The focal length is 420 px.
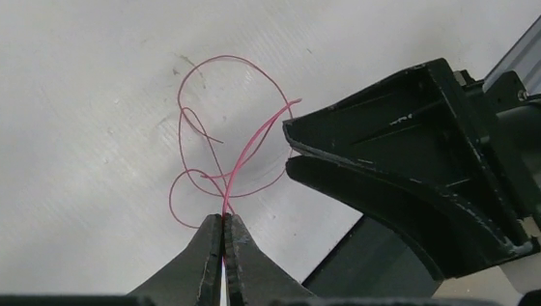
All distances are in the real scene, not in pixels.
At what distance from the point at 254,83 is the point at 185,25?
0.083 metres

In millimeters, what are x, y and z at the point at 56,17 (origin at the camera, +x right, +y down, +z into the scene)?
(-174, -110, 326)

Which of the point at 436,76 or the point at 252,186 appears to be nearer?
the point at 436,76

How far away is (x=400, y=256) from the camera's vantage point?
1.556 feet

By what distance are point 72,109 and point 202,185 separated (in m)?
0.127

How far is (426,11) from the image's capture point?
1.673ft

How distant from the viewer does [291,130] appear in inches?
9.03

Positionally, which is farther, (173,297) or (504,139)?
(504,139)

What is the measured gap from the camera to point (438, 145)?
21.6 centimetres

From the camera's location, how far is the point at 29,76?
314 millimetres

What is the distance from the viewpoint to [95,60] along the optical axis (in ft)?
1.108

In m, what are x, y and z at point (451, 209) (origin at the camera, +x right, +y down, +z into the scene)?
(0.083, 0.027, 0.200)

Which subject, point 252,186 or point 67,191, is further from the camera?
point 252,186

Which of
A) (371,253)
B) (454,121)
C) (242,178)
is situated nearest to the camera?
(454,121)

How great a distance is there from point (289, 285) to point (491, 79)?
562mm

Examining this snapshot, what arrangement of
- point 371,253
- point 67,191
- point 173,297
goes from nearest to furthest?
point 173,297 → point 67,191 → point 371,253

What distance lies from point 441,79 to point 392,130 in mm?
33

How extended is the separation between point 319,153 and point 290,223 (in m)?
0.200

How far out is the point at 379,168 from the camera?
21.2 centimetres

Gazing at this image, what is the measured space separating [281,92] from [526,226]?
25.9 cm

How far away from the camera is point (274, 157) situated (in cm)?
40.8

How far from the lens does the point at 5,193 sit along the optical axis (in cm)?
30.0

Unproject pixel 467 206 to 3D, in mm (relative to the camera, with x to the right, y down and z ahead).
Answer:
(87, 24, 193)
